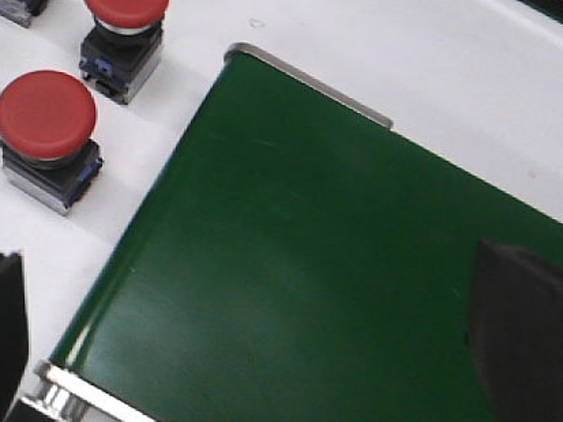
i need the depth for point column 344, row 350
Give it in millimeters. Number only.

264

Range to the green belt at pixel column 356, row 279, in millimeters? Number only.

274

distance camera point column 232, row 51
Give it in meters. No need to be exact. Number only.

0.30

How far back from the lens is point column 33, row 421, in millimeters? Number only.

225

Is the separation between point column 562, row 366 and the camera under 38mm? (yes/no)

No

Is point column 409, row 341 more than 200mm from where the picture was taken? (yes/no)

Yes

